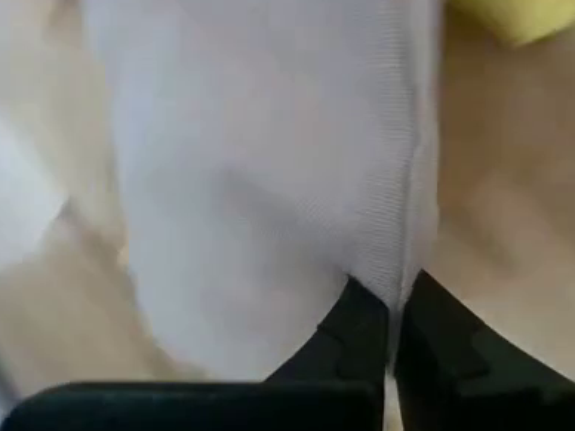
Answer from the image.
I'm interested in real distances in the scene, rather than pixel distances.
distance the spot at (169,378) to the spot at (126,8) ... 14.8 centimeters
the spot at (553,304) camera distance ... 12.6 centimeters
lens-to-spot at (51,187) distance ... 21.1 centimeters
the spot at (440,328) camera range ... 7.1 centimeters
the spot at (440,328) to the spot at (464,261) dist ... 7.0 centimeters
